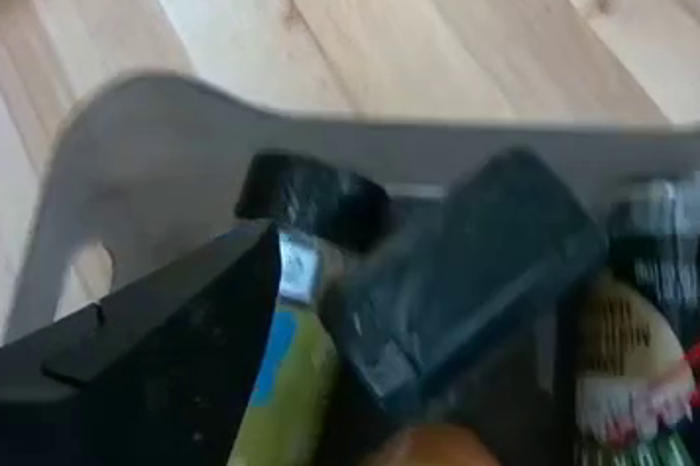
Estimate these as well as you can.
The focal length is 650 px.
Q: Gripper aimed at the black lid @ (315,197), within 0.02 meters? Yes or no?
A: No.
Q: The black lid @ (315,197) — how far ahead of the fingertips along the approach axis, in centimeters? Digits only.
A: 6.0
